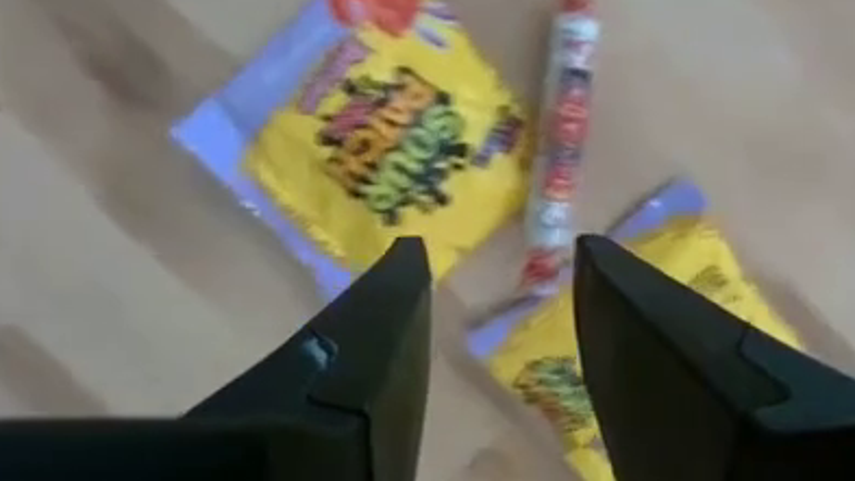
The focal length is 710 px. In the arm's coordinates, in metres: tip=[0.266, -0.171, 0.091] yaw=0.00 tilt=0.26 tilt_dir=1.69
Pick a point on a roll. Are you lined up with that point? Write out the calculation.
Roll: pixel (562, 125)
Going straight down, the gripper lands at: (501, 191)
Offset right in the picture ≈ 0.016 m
Offset up in the picture ≈ 0.019 m
Picture right, in the arm's axes = (cos(yaw), sin(yaw)) = (cos(0.00), sin(0.00)) = (1.000, 0.000)
Picture up, in the arm's axes = (-sin(yaw), cos(yaw)) = (0.000, 1.000)
Move = offset right * picture right + offset up * picture up = 0.016 * (1.000, 0.000) + 0.019 * (0.000, 1.000) = (0.016, 0.019) m
Target = tip + move = (0.266, -0.171) + (0.016, 0.019) = (0.282, -0.152) m
Length of the move = sqrt(0.016^2 + 0.019^2) = 0.025 m
Lined up (within 0.02 m)? 0.025 >= 0.02, so no
